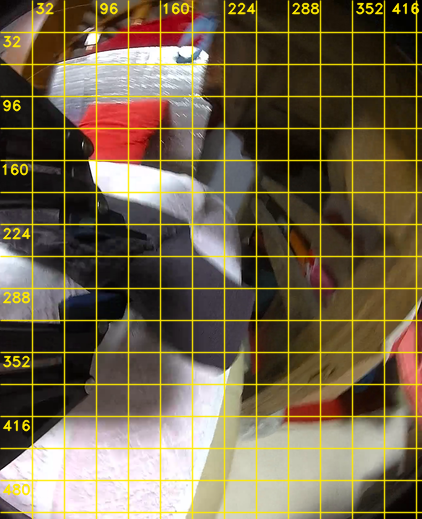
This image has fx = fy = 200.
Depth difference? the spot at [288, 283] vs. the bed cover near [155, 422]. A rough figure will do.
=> approximately 29 cm
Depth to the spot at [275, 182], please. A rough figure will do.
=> approximately 58 cm
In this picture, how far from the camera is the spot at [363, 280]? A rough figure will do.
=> approximately 13 cm
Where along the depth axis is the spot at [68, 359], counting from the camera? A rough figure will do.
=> approximately 6 cm
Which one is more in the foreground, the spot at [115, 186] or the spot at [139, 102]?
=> the spot at [115, 186]
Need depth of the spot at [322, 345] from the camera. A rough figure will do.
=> approximately 19 cm
